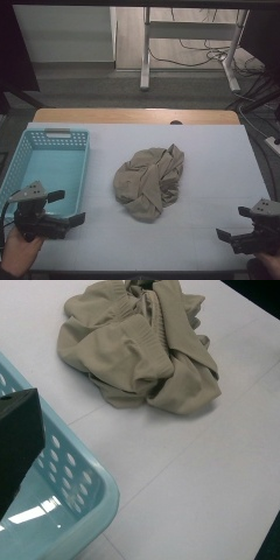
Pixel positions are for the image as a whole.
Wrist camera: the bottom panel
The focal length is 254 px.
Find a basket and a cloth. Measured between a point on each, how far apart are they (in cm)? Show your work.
Basket: pixel (82, 484), depth ≈ 15.2 cm
Cloth: pixel (140, 344), depth ≈ 26.5 cm
Difference across the image ≈ 12.1 cm
Depth difference = 26.5 - 15.2 = 11.3 cm
Distance = √(difference across the image² + depth difference²) = √(12.1² + 11.3²) = 16.6 cm
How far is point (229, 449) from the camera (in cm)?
28.1
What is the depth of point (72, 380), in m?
0.273
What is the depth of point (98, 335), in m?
0.274
